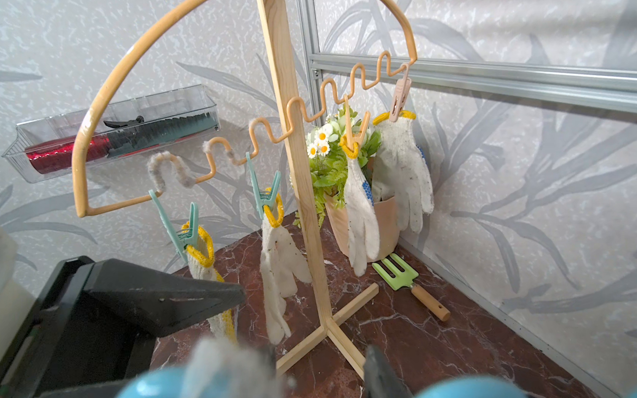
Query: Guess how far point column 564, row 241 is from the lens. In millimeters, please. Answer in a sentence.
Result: Seen from the camera, point column 564, row 241 lies at a depth of 378 millimeters.
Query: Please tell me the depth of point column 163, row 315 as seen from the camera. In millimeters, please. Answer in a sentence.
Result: Point column 163, row 315 has a depth from the camera of 161 millimeters.
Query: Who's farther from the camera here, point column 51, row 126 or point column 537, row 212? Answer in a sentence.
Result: Between point column 51, row 126 and point column 537, row 212, the one lying at greater depth is point column 51, row 126.
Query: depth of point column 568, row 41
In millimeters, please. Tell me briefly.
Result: The camera depth at point column 568, row 41 is 305 millimeters.
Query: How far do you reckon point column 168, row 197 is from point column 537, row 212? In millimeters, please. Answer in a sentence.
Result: The actual distance between point column 168, row 197 and point column 537, row 212 is close to 790 millimeters.
